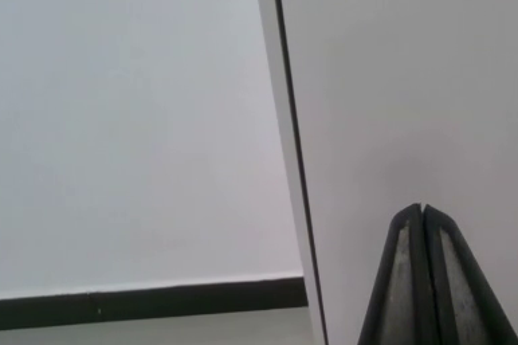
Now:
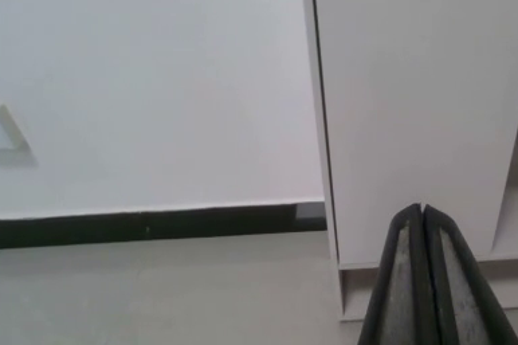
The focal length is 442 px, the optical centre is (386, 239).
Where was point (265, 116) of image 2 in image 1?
[236, 182]
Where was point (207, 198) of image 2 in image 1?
[169, 275]
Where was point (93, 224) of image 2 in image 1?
[29, 307]
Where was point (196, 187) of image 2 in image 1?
[155, 263]
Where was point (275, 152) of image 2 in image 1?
[252, 223]
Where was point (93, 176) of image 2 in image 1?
[23, 254]
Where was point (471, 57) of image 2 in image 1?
out of view
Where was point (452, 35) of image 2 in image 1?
[501, 128]
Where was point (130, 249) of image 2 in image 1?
[78, 335]
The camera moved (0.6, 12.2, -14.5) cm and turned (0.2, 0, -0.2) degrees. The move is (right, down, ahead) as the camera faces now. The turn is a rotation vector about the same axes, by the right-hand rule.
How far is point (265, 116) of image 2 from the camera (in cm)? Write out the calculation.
Match in image 1: (236, 182)
Lens distortion: small
Without the rotation = (236, 182) rotated by (-0.2, 0, 0.2) degrees = (236, 183)
Shift in y = 183 − 116 = 67 px
Pixels from centre = 183 − 239 = -56 px
Depth = (focal length × move down − pixels from centre × move ahead) / shift = (442 × 12.2 − (-56) × (-14.5)) / 67 = (5392.4 − 812) / 67 = 4580.4 / 67 = 68.4 cm
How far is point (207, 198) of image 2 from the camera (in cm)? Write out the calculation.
Match in image 1: (169, 275)
Lens distortion: small
Without the rotation = (169, 275) rotated by (-0.2, 0, 0.2) degrees = (169, 276)
Shift in y = 276 − 198 = 78 px
Pixels from centre = 276 − 239 = 37 px
Depth = (focal length × move down − pixels from centre × move ahead) / shift = (442 × 12.2 − 37 × (-14.5)) / 78 = (5392.4 − (-536.5)) / 78 = 5928.9 / 78 = 76.0 cm
